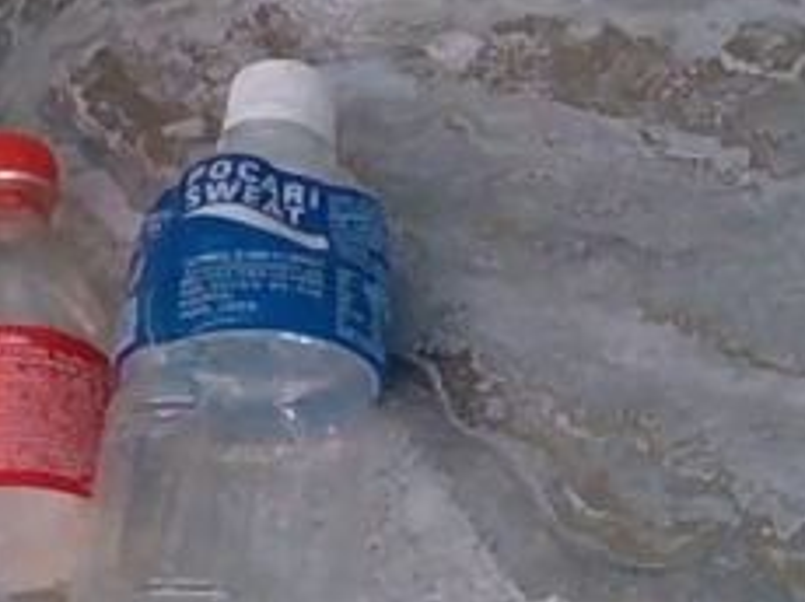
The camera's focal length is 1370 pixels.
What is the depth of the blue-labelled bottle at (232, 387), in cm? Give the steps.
Physical size ≈ 5.8 cm
Opposite edges: (119, 367), (364, 411)
Apparent size = √((364 - 119)² + (411 - 367)²) = 249 px
Depth = focal length · physical size / apparent size = 1370 · 5.8 / 249 = 31.9 cm
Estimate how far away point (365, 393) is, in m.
0.315
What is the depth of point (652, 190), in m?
0.340
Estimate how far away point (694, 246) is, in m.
0.325
